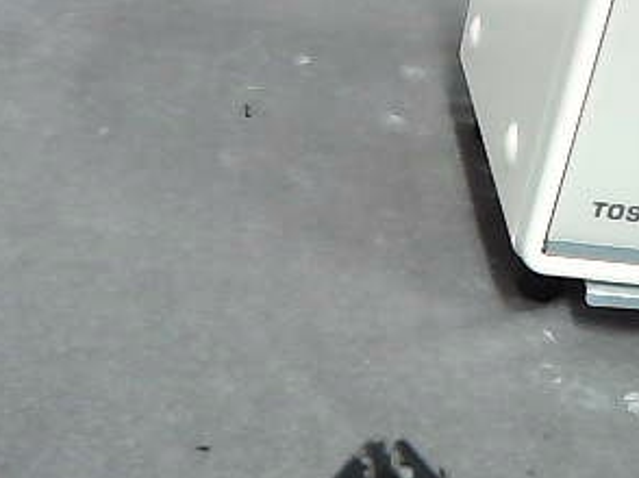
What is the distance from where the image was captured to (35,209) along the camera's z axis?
1.333 feet

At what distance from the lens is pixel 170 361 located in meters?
0.333

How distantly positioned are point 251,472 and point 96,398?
5.7cm

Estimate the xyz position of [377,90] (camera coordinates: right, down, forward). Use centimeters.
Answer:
(3.3, -8.4, 55.7)

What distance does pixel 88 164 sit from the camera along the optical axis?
44.4cm

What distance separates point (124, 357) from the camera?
33.3cm

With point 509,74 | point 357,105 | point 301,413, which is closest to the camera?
point 301,413

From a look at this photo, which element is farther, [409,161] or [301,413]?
[409,161]

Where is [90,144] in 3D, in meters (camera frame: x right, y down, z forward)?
(-0.104, -0.043, 0.460)

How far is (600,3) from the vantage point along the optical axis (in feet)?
1.002

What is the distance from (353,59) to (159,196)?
208mm

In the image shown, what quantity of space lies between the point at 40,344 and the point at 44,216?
84mm

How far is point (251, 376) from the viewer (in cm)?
33.0

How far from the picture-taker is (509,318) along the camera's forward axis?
0.375 m

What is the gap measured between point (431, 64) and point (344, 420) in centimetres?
33.3

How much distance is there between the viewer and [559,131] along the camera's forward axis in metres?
0.330

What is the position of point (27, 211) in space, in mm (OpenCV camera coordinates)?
(-116, -11, 404)

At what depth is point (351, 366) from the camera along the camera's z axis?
34.1 centimetres

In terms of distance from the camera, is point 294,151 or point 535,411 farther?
point 294,151

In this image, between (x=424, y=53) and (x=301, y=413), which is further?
(x=424, y=53)

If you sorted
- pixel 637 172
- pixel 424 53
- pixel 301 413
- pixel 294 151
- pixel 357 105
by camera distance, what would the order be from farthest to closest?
1. pixel 424 53
2. pixel 357 105
3. pixel 294 151
4. pixel 637 172
5. pixel 301 413

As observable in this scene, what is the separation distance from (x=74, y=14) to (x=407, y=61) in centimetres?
19.8

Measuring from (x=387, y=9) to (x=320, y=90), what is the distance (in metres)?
0.155
